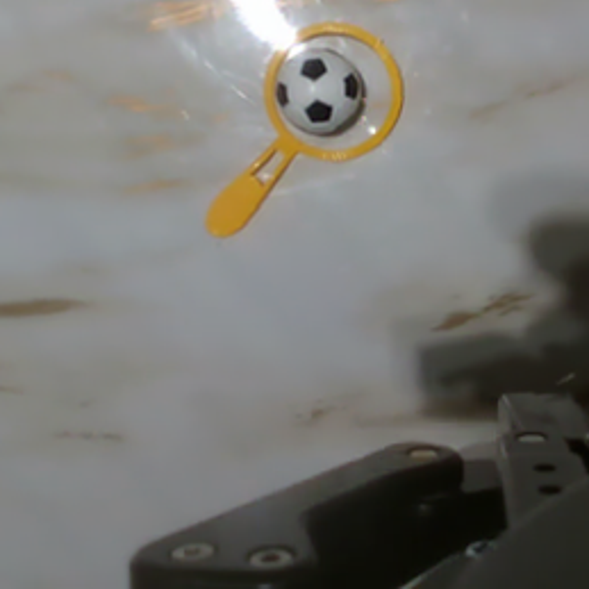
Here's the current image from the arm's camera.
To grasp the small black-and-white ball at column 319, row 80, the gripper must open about 3.6cm.
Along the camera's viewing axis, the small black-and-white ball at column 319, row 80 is 41.4cm out.
